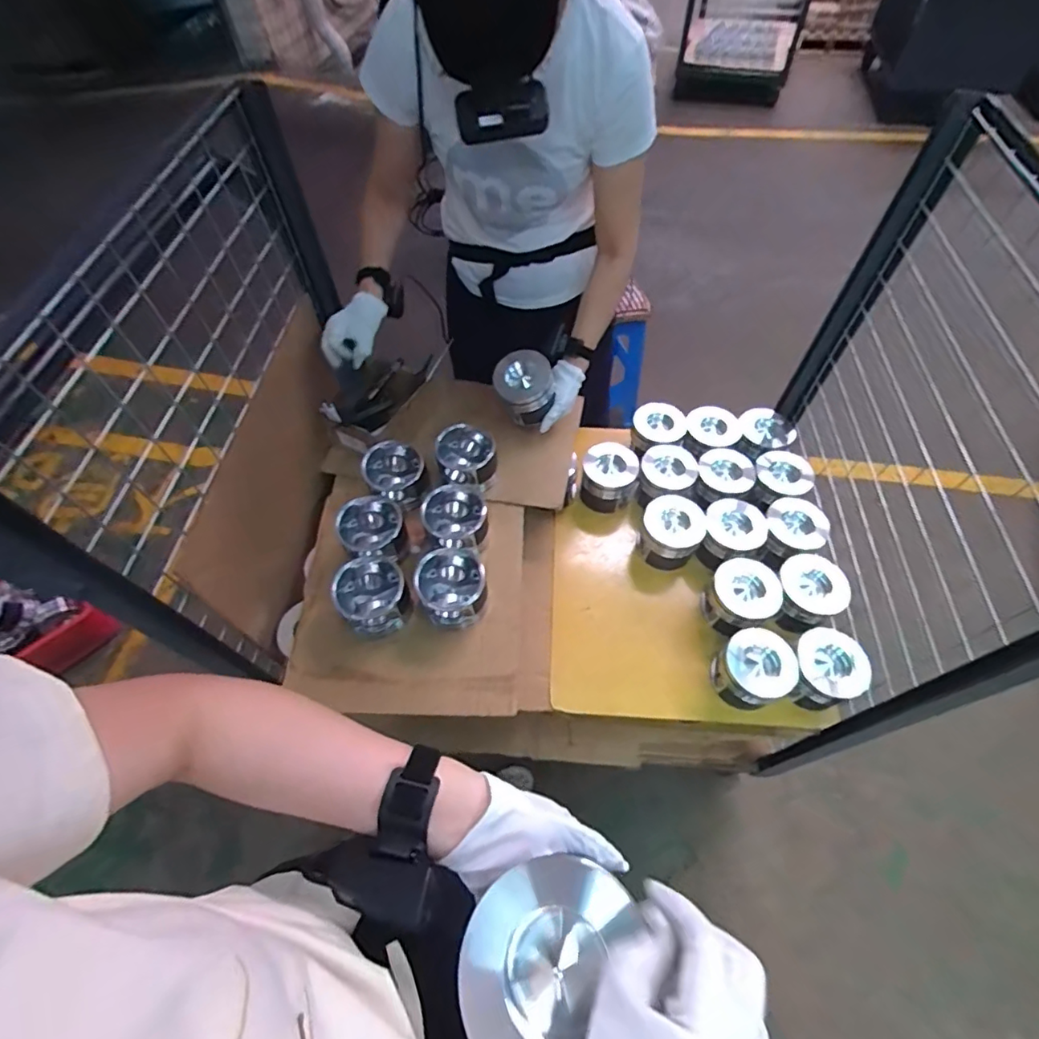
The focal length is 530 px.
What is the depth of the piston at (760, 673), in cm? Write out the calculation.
Opposite edges: (710, 670), (799, 670)
Actual size: about 15.1 cm
Size in the image = 799 - 710 = 89 px
Depth = focal length * actual size / size in the image = 530 * 15.1 / 89 = 89.9 cm
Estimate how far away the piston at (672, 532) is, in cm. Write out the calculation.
Opposite edges: (671, 494), (671, 570)
Actual size: about 15.5 cm
Size in the image = 570 - 494 = 76 px
Depth = focal length * actual size / size in the image = 530 * 15.5 / 76 = 108.1 cm
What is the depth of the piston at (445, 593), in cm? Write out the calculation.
Opposite edges: (451, 547), (451, 629)
Actual size: about 13.8 cm
Size in the image = 629 - 547 = 82 px
Depth = focal length * actual size / size in the image = 530 * 13.8 / 82 = 89.2 cm
